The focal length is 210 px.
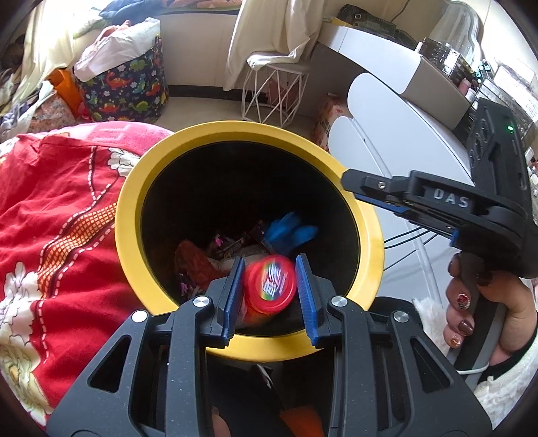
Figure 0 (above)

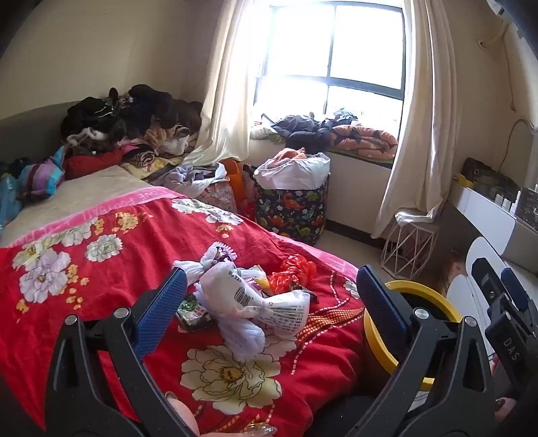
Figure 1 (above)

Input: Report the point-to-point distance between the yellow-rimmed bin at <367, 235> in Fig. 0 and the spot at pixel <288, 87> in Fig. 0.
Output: roughly 112.6 cm
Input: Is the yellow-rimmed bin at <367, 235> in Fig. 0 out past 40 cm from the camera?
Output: no
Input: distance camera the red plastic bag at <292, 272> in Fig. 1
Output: 37.0 cm or so.
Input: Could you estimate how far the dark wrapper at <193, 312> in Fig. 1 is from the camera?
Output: Roughly 26.1 cm.
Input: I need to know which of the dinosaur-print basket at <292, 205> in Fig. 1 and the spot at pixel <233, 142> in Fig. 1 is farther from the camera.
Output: I think the spot at pixel <233, 142> in Fig. 1.
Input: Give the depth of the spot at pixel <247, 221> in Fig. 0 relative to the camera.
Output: It's about 37.6 cm away.
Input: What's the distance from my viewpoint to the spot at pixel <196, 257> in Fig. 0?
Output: 31.4 cm, roughly.
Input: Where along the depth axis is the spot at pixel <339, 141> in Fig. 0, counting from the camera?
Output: The spot at pixel <339, 141> in Fig. 0 sits about 71.9 cm away.
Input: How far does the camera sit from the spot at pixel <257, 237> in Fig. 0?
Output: Approximately 37.8 cm.
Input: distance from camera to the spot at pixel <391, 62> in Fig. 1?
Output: That's 146.7 cm.
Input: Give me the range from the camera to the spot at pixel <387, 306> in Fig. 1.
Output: Close to 7.1 cm.
